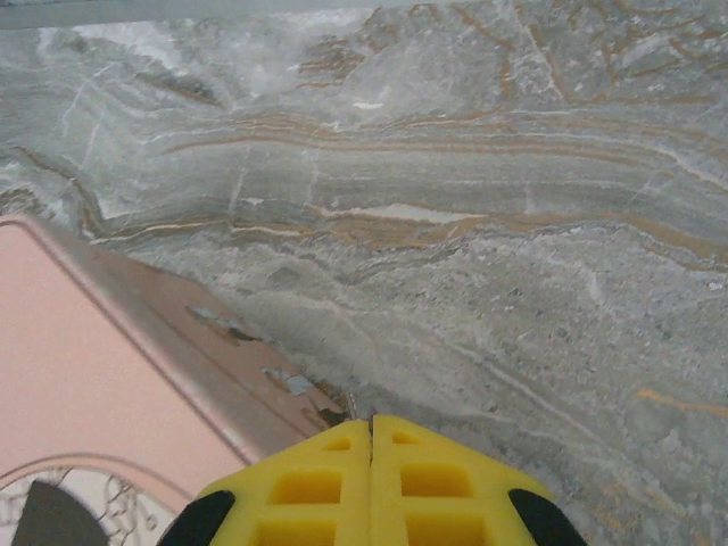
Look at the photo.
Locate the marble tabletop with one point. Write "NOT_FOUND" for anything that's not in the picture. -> x=478, y=228
